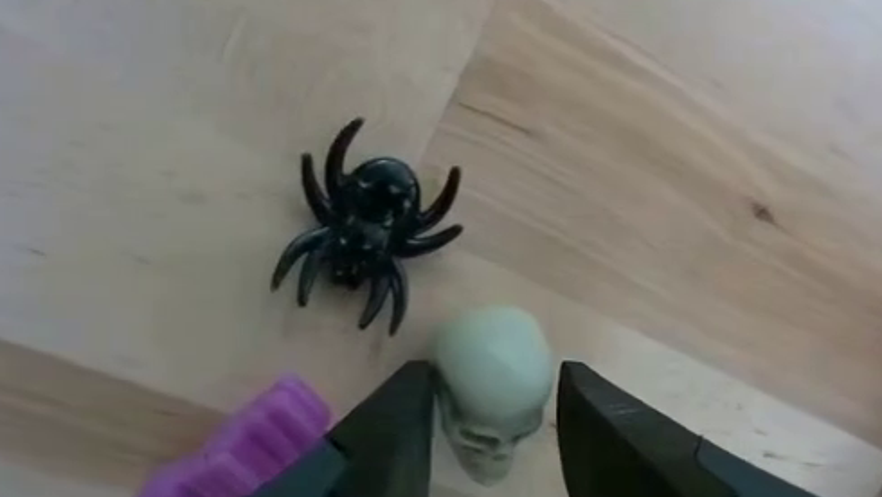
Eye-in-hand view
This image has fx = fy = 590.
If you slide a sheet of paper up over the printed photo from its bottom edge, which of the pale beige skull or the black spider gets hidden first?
The pale beige skull.
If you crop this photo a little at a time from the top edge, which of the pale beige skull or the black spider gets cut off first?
The black spider.
